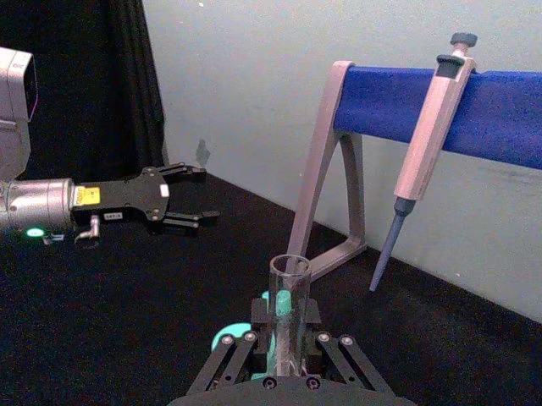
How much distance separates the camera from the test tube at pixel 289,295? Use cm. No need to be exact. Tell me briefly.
The distance between the lens and the test tube at pixel 289,295 is 13 cm.
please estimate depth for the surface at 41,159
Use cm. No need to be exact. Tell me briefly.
The distance between the lens and the surface at 41,159 is 82 cm.
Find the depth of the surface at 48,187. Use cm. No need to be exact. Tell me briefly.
The surface at 48,187 has a depth from the camera of 33 cm.
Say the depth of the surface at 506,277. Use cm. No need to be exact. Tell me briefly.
The surface at 506,277 sits 40 cm from the camera.
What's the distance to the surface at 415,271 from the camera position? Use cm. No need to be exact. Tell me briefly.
The estimated depth of the surface at 415,271 from the camera is 47 cm.
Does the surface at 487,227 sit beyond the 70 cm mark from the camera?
no
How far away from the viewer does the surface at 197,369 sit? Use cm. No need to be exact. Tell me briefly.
The surface at 197,369 has a depth from the camera of 32 cm.
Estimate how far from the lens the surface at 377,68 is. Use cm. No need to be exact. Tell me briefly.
Looking through the camera, the surface at 377,68 is about 34 cm away.
